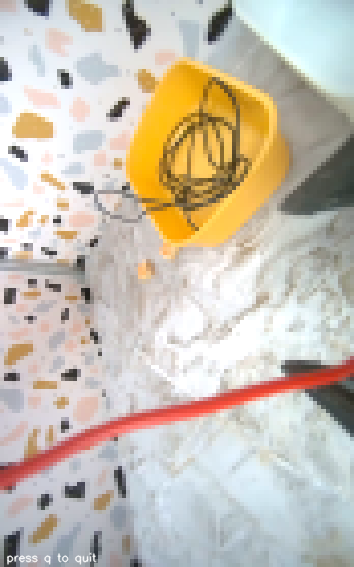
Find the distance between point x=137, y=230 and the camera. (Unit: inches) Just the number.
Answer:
16.8
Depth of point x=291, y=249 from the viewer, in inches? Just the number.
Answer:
8.3
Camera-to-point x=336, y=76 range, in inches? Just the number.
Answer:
5.4
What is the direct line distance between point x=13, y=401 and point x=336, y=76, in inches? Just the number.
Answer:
26.1
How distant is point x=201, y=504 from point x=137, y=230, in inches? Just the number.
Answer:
18.1
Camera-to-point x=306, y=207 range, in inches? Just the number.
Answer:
3.4
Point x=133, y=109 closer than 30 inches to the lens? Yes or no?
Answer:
Yes
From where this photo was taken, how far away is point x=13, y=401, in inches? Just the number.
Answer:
17.3
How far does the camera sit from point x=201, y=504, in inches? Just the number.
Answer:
10.8
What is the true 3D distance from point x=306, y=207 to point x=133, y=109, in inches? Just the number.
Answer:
16.5
